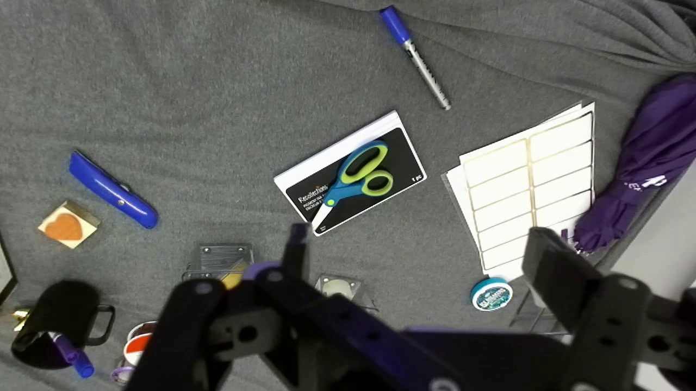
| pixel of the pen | (417, 59) |
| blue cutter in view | YES. |
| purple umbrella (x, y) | (660, 141) |
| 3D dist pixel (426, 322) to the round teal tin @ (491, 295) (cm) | 14.6 |
